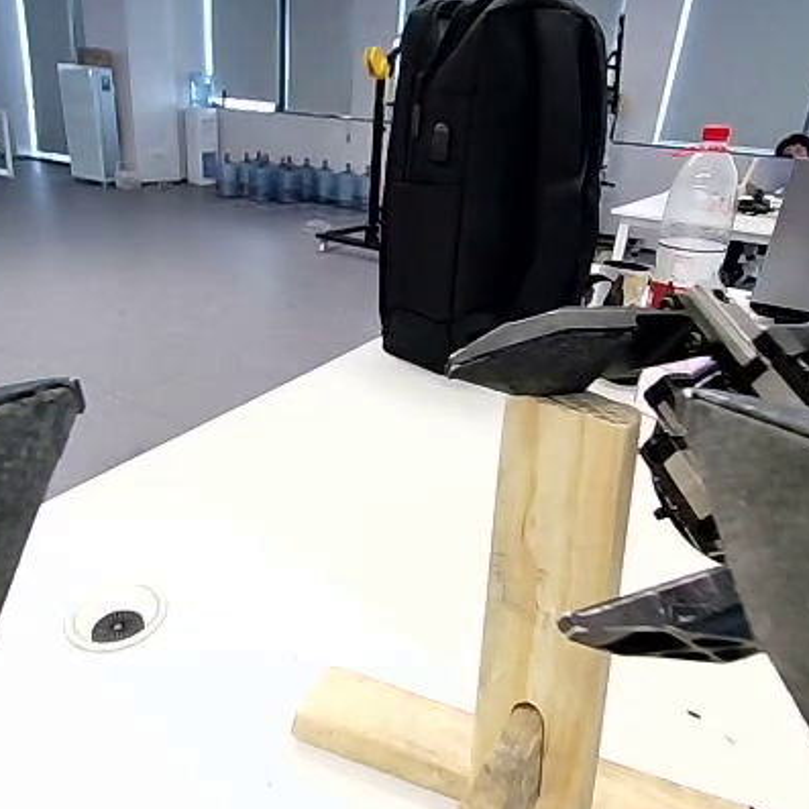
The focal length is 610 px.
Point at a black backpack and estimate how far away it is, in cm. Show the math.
Location: (502, 104)
Edge pixels: (388, 163), (597, 180)
Apparent span = √((597 − 388)² + (180 − 163)²) = 210 px
Physical span ≈ 24.0 cm
Depth = focal length × physical span / apparent span = 610 × 24.0 / 210 = 69.7 cm
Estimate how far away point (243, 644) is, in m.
0.368
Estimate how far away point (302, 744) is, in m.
0.315
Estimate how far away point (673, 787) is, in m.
0.286
